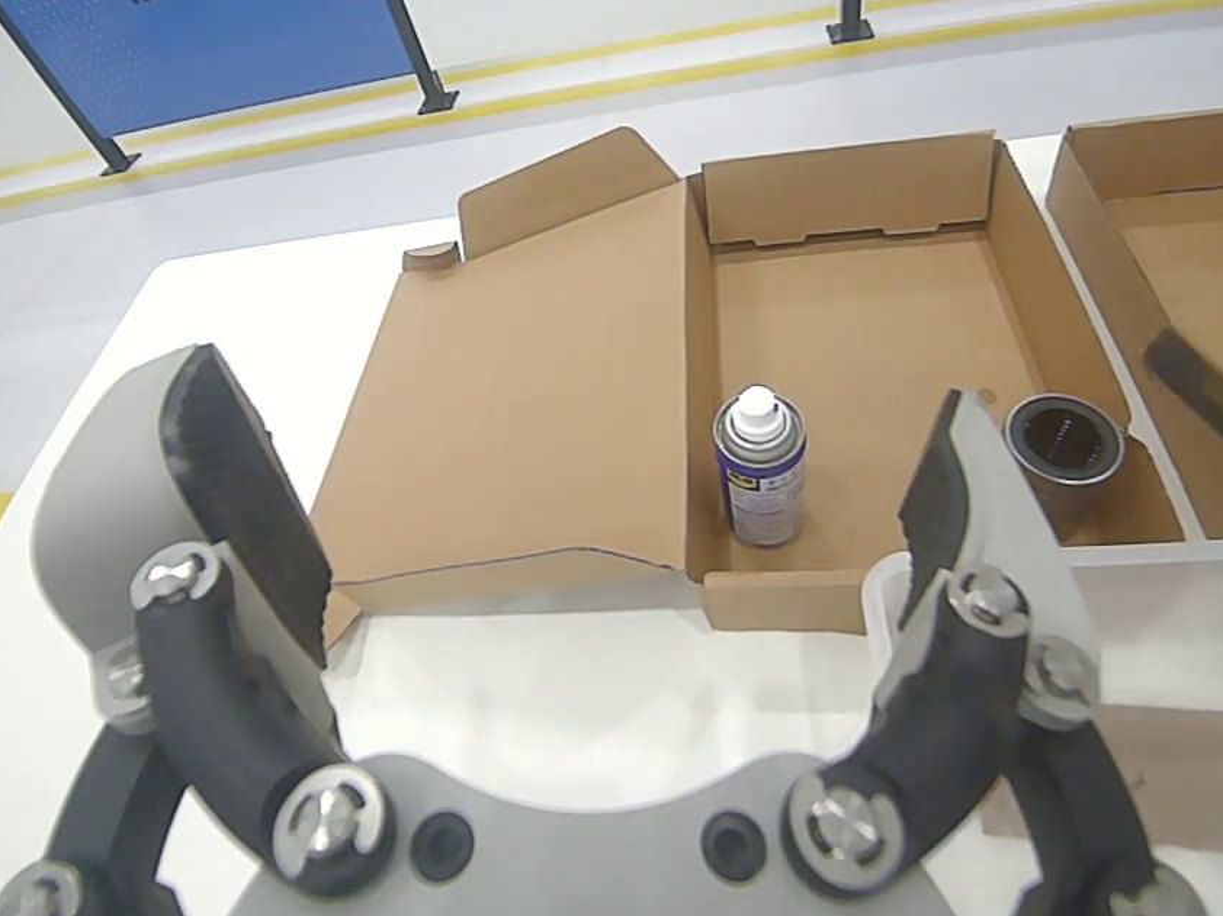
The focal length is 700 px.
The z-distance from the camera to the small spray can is 32.8 centimeters.
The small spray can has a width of 4.3 centimeters.
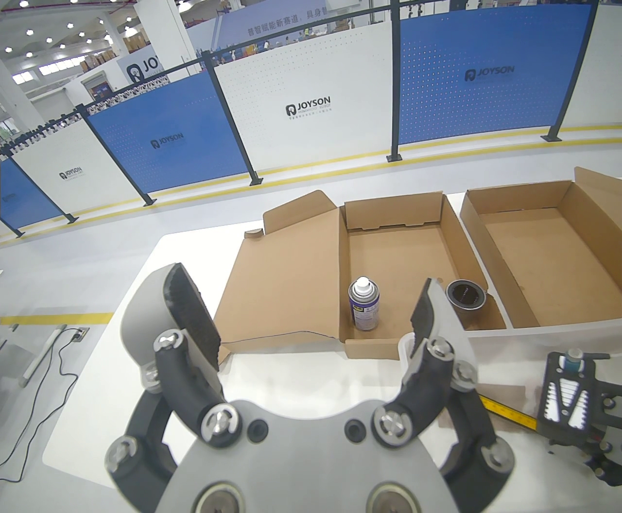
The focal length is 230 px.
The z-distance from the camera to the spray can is 33.4 centimeters.
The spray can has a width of 4.2 centimeters.
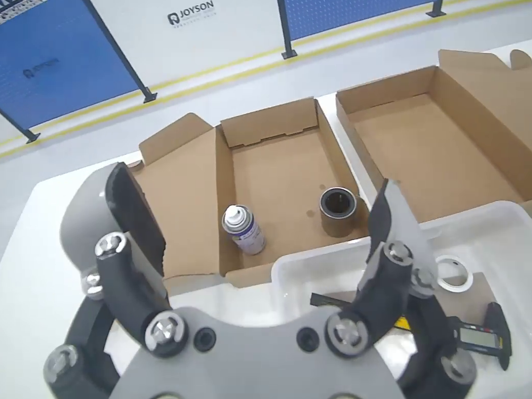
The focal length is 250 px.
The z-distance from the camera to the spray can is 33.5 centimeters.
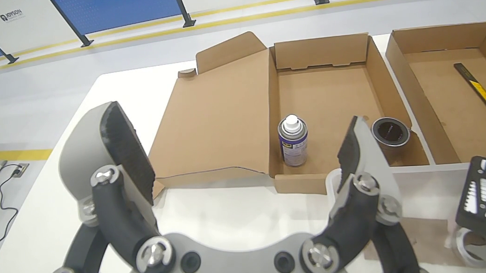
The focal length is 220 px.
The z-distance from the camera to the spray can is 32.5 centimeters.
